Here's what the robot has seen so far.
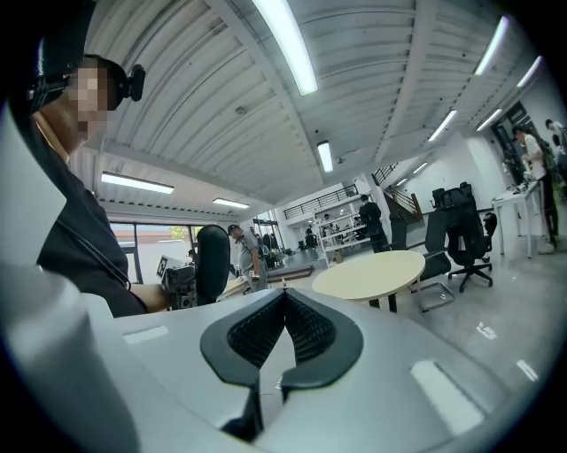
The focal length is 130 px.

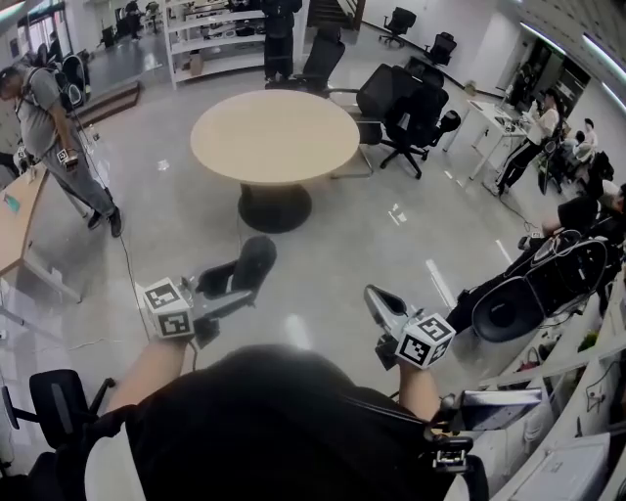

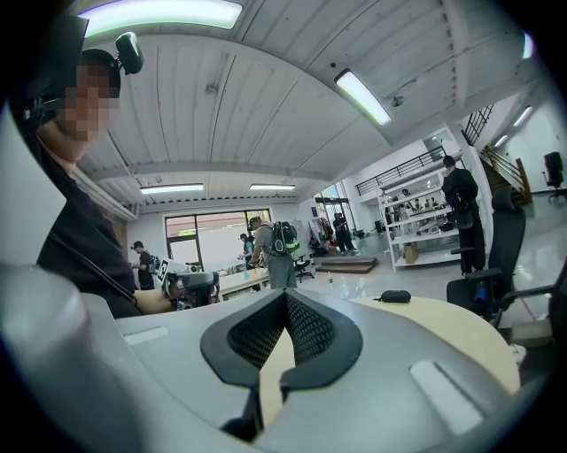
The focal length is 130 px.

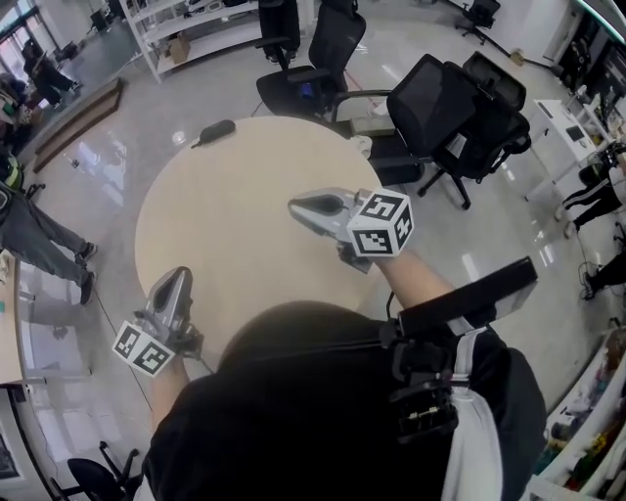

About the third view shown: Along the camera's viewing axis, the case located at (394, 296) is 0.5 meters out.
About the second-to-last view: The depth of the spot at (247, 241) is 3.8 meters.
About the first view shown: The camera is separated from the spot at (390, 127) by 2.1 meters.
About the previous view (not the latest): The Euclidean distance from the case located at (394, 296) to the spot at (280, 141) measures 2.6 meters.
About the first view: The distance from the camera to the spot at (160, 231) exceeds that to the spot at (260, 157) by 0.5 meters.
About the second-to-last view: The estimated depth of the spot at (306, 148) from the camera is 2.5 meters.
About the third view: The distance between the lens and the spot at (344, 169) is 3.6 meters.
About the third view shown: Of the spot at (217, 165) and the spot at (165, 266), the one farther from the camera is the spot at (217, 165).
